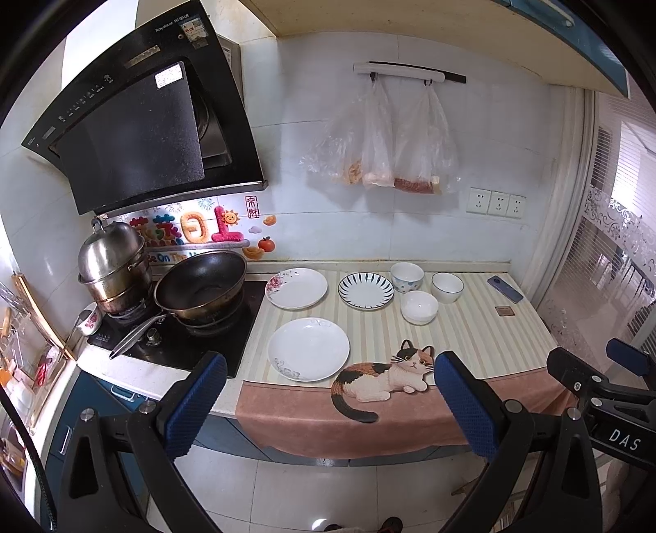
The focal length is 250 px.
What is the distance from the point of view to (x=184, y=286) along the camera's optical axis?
0.679 m

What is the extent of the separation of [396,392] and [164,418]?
0.527 metres

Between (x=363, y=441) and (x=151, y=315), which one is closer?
(x=363, y=441)

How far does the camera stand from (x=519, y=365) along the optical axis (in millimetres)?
517

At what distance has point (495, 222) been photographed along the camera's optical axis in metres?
0.769

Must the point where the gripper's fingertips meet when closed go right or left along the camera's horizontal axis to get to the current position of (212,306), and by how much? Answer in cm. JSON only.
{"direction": "left", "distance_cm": 29.3}

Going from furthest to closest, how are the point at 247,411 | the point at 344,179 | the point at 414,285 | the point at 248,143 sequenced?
the point at 414,285
the point at 344,179
the point at 248,143
the point at 247,411

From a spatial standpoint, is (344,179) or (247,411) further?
(344,179)

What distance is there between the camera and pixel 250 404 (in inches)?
18.77

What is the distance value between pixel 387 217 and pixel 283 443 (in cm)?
71.4

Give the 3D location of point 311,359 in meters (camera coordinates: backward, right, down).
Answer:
(-0.588, -0.046, 0.202)

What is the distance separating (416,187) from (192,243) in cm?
78.3

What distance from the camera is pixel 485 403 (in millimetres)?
71

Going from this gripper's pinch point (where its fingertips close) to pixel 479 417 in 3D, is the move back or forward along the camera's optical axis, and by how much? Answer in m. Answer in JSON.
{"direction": "back", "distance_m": 0.061}

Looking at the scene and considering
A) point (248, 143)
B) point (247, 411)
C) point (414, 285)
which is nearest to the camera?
point (247, 411)

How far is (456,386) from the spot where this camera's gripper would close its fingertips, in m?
0.068

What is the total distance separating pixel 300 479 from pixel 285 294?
86.4 centimetres

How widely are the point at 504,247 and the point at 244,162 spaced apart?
0.968 metres

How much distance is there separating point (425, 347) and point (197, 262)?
723mm

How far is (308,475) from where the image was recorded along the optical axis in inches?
34.57

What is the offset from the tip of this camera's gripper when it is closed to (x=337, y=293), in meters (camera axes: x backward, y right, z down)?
(-0.671, 0.022, 0.020)

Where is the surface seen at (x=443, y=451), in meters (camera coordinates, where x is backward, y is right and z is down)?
(-0.801, 0.482, 0.748)

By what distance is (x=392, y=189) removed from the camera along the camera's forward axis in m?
0.726

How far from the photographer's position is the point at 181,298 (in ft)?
2.135

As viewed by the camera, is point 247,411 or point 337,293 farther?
point 337,293

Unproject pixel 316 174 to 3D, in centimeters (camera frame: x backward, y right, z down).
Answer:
(-70.4, -4.2, -30.1)

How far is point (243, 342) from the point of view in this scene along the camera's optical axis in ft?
2.062
